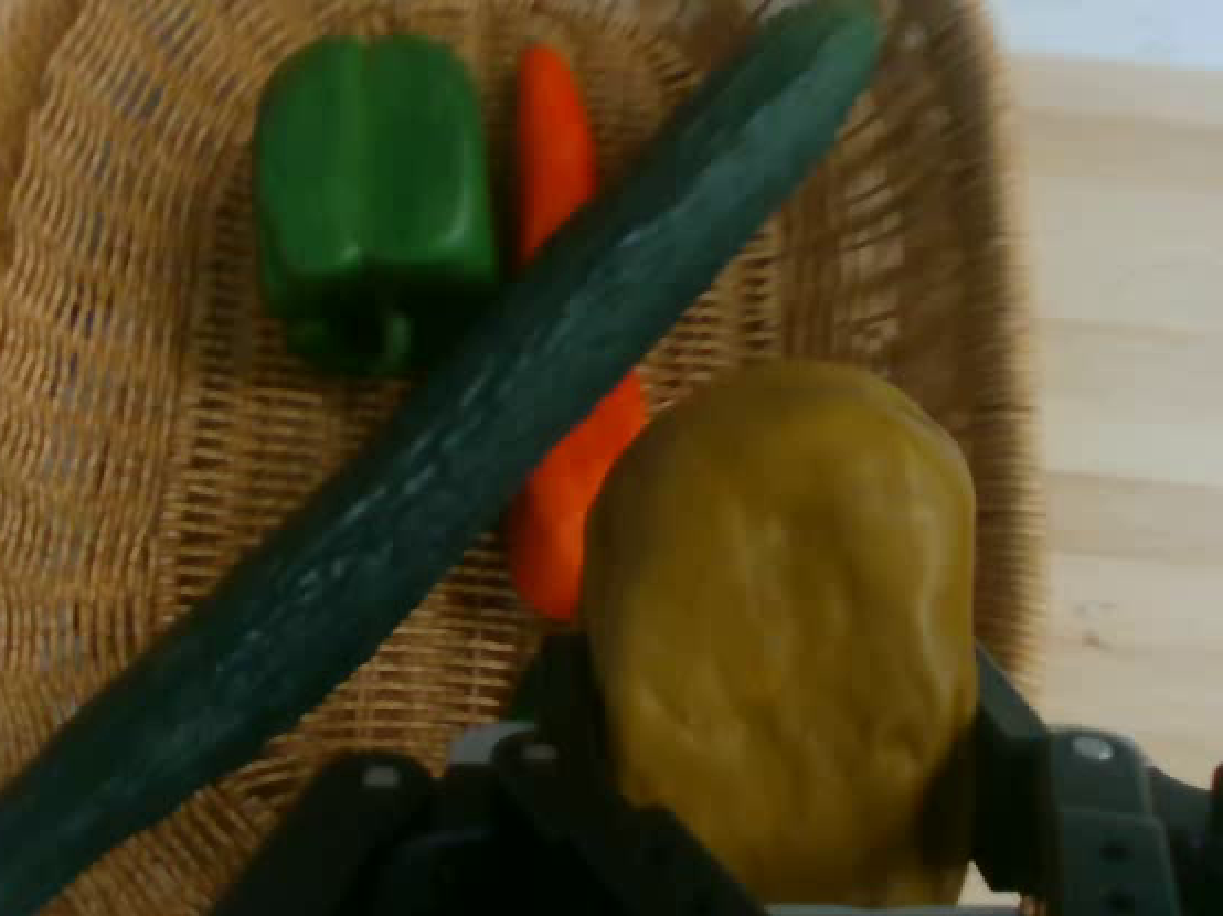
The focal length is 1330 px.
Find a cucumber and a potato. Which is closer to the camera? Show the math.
Cucumber: at (427, 482), depth ≈ 29.8 cm
Potato: at (784, 623), depth ≈ 14.8 cm
Depths: 14.8 < 29.8
Closer to the camera: potato
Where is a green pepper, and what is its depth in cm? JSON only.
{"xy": [376, 184], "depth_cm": 34.4}
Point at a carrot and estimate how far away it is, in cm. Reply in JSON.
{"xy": [559, 175], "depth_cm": 37.4}
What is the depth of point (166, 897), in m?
0.33
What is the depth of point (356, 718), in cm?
35.7
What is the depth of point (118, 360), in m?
0.38
